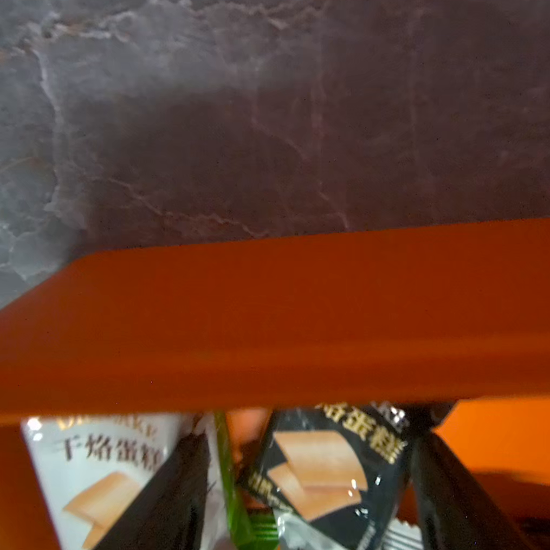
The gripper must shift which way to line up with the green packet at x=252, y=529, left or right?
Left
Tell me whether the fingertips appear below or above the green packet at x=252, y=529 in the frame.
Above
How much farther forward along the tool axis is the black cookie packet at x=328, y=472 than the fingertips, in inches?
~0.4 inches
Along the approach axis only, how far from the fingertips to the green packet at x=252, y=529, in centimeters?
~0.9 centimeters
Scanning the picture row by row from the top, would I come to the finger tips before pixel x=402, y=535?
Yes
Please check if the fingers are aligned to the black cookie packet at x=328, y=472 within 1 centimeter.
No
